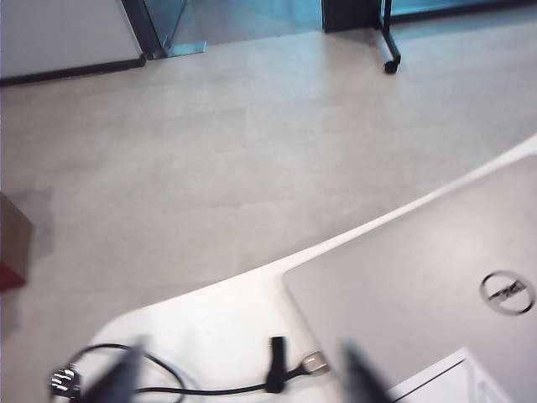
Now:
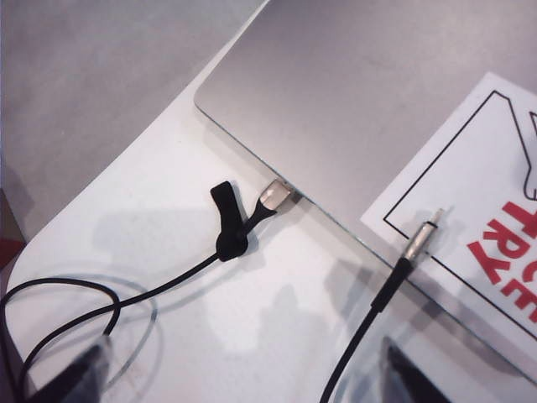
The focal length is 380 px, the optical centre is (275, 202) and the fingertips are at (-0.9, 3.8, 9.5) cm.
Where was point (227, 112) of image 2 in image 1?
[302, 294]
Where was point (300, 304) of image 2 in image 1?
out of view
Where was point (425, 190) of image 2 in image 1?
[412, 401]
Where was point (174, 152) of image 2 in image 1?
[252, 300]
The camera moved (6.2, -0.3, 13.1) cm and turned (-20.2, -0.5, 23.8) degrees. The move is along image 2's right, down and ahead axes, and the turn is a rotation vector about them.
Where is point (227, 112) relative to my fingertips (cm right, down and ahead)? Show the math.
Same point in image 1: (302, 294)
Lens distortion: small
Corrected for the turn = (302, 294) rotated by (20.2, 0.5, -23.8) degrees = (312, 143)
Parallax in x = 312 - 227 = 85 px
Pixels from centre = 312 - 275 = 37 px
Depth = (focal length * move right - pixels from centre * move ahead) / parallax = (380 * 6.2 - 37 * 13.1) / 85 = (2356 - 484.7) / 85 = 1871.3 / 85 = 22.0 cm
Right of the camera = (x - centre x) * depth / focal length = (227 - 275) * 22.0 / 380 = -2.8 cm
Down from the camera = (y - centre y) * depth / focal length = (112 - 202) * 22.0 / 380 = -5.2 cm
From the fingertips = (right, down, depth) - fingertips = (-2.8, -5.2, 22.0) - (-0.9, 3.8, 9.5) = (-1.9, -9.0, 12.5) cm
Between the fingers? no
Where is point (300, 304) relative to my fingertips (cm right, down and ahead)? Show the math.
Same point in image 1: out of view, so can't triangulate
Depth ≈ 19.9 cm
Right of the camera = (x - centre x) * depth / focal length = (300 - 275) * 19.9 / 380 = 1.3 cm
Down from the camera = (y - centre y) * depth / focal length = (304 - 202) * 19.9 / 380 = 5.3 cm
From the fingertips = (right, down, depth) - fingertips = (1.3, 5.3, 19.9) - (-0.9, 3.8, 9.5) = (2.2, 1.5, 10.4) cm
Between the fingers? no
